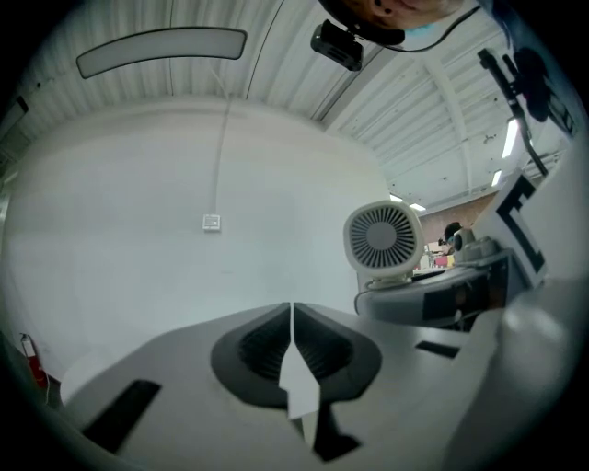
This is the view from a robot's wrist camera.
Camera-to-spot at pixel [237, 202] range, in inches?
Approx. 29.5 in.
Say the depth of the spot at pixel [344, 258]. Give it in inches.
Approx. 39.8 in.
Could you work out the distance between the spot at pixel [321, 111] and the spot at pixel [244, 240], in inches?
Approx. 59.4 in.
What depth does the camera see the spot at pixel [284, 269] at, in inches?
Approx. 31.3 in.
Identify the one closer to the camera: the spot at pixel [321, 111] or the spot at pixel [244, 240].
The spot at pixel [244, 240].
